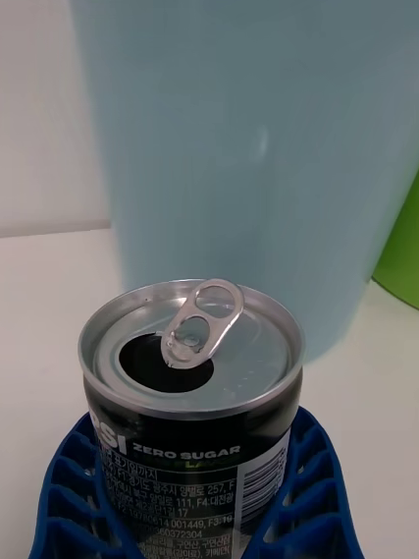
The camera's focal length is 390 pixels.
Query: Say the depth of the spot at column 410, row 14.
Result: 10.4cm
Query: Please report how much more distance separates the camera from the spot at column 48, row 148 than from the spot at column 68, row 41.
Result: 3.8cm
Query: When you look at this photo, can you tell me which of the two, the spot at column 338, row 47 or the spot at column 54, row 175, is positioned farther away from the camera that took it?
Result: the spot at column 54, row 175
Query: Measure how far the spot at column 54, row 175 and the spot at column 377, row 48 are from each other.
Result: 22.9cm
